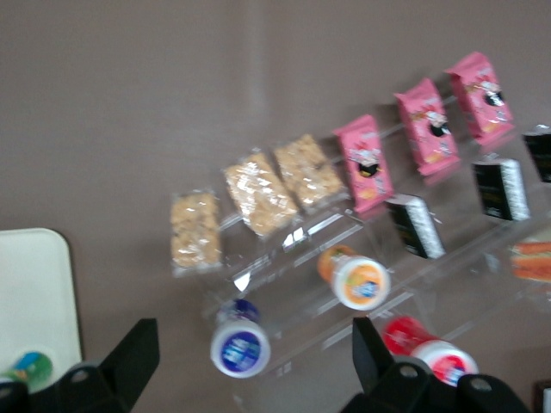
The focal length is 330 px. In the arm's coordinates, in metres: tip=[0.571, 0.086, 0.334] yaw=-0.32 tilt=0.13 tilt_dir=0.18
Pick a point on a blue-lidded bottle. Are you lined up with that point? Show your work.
Blue-lidded bottle: pixel (242, 348)
Spot straight below the gripper: (247, 228)
Offset right in the image ~ -0.011 m
Offset up in the image ~ -0.101 m
Image right, in the arm's axes = (cos(yaw), sin(yaw)) = (cos(-0.32), sin(-0.32)) = (0.949, -0.315)
Image up, in the arm's axes = (-sin(yaw), cos(yaw)) = (0.315, 0.949)
Move = offset right * image right + offset up * image up = -0.011 * (0.949, -0.315) + (-0.101) * (0.315, 0.949) = (-0.042, -0.092) m
Target = tip + move = (0.571, 0.086) + (-0.042, -0.092) = (0.529, -0.006) m
Length of the move = sqrt((-0.042)**2 + (-0.092)**2) = 0.101 m
Lined up (within 0.02 m)? 0.101 >= 0.02, so no
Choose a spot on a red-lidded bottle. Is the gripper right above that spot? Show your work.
Red-lidded bottle: pixel (436, 357)
Spot straight below the gripper: (247, 228)
Offset right in the image ~ 0.162 m
Offset up in the image ~ -0.095 m
Image right, in the arm's axes = (cos(yaw), sin(yaw)) = (cos(-0.32), sin(-0.32)) = (0.949, -0.315)
Image up, in the arm's axes = (-sin(yaw), cos(yaw)) = (0.315, 0.949)
Move = offset right * image right + offset up * image up = 0.162 * (0.949, -0.315) + (-0.095) * (0.315, 0.949) = (0.124, -0.141) m
Target = tip + move = (0.571, 0.086) + (0.124, -0.141) = (0.695, -0.055) m
Length of the move = sqrt(0.124**2 + (-0.141)**2) = 0.188 m
Lined up (within 0.02 m)? 0.188 >= 0.02, so no
